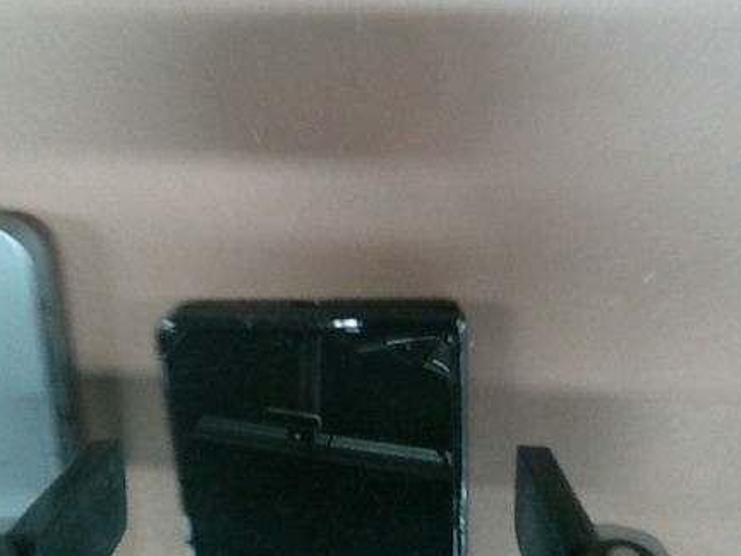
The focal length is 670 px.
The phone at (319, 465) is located 13 millimeters from the end effector's fingertips.
